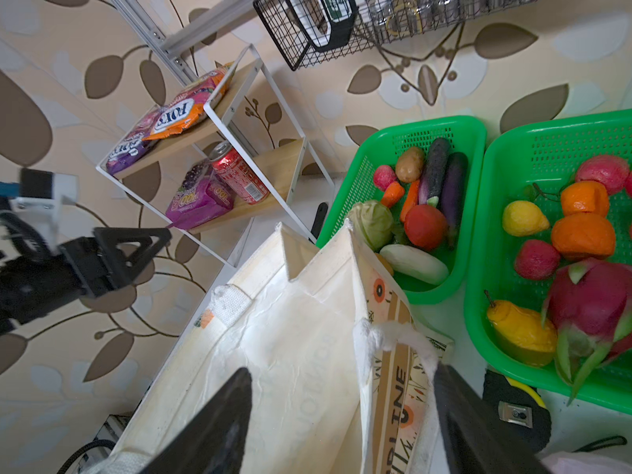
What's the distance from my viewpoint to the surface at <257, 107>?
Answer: Depth: 72.9 centimetres.
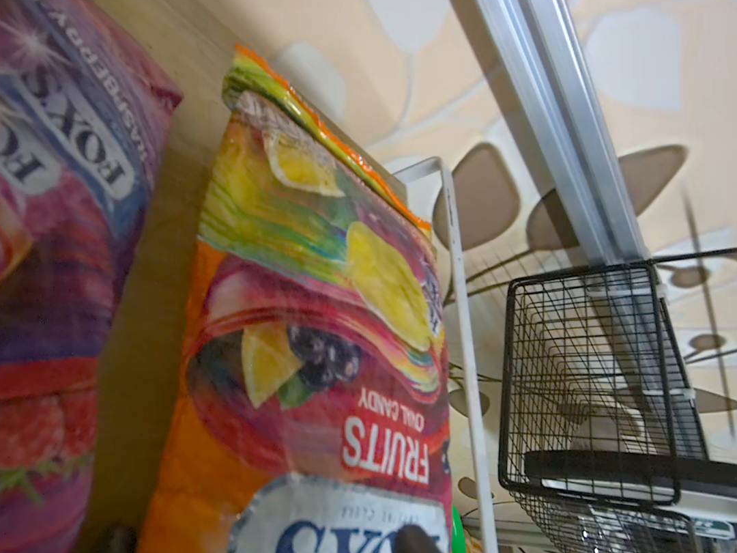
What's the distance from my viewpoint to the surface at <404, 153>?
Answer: Depth: 33.8 centimetres.
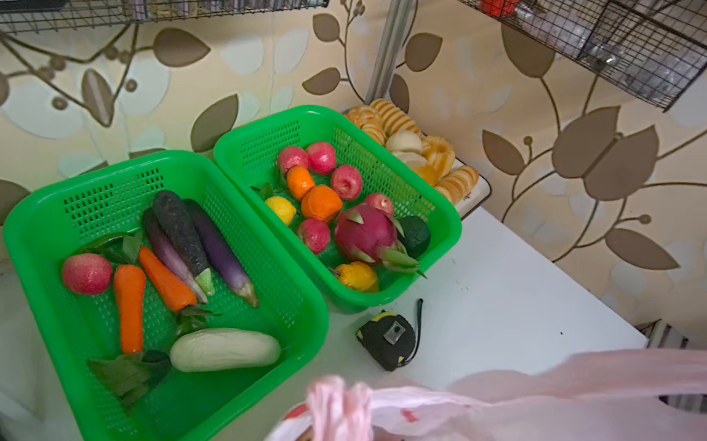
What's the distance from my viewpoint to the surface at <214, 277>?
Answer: Depth: 51.8 centimetres.
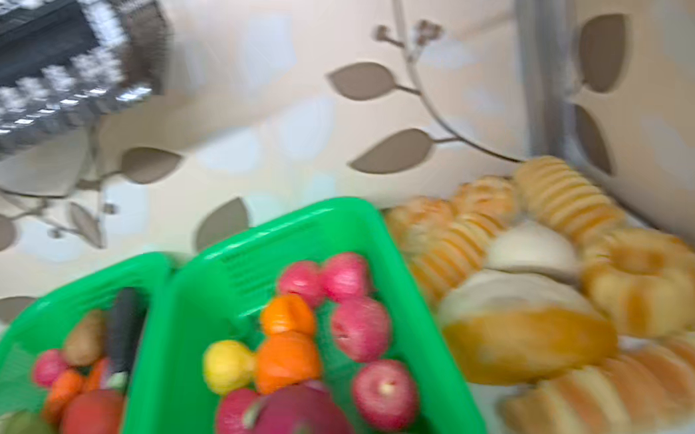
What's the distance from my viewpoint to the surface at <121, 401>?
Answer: Depth: 44.3 centimetres.
